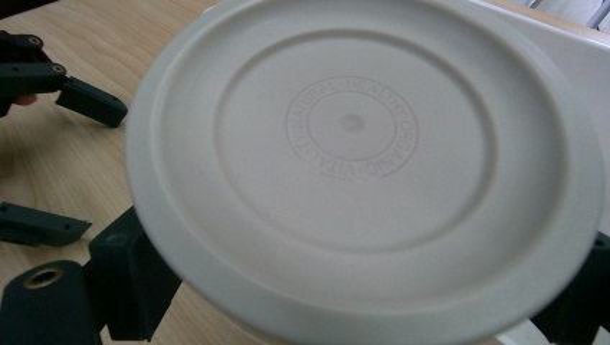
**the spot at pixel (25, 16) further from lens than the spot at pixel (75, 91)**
yes

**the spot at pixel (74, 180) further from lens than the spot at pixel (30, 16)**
no

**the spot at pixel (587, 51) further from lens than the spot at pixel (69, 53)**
no

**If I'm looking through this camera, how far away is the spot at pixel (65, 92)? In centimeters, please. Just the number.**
21.1

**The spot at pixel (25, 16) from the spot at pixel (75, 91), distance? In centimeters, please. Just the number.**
22.0

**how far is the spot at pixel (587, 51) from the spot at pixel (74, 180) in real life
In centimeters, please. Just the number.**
31.7

